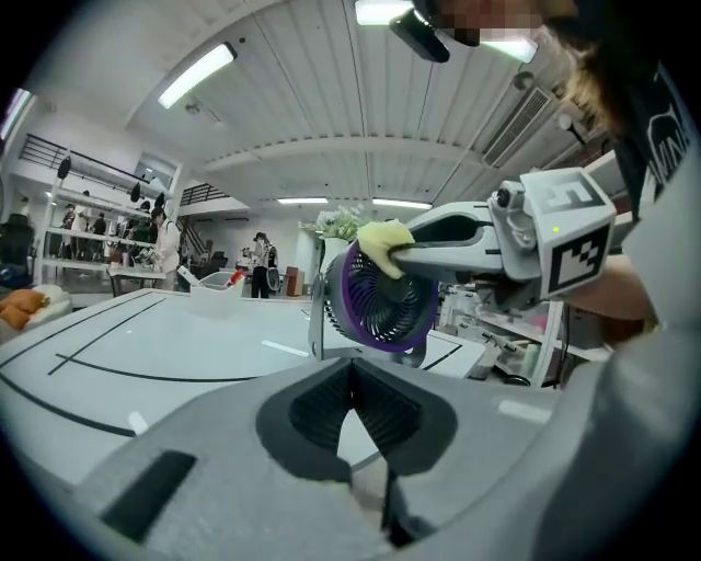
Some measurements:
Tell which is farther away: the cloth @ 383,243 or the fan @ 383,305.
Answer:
The fan.
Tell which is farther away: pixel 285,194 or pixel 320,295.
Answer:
Pixel 285,194.
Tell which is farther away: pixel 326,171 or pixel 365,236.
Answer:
Pixel 326,171.
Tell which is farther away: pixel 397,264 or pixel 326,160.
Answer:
Pixel 326,160.
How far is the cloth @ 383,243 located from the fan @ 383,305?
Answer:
7.7 cm.
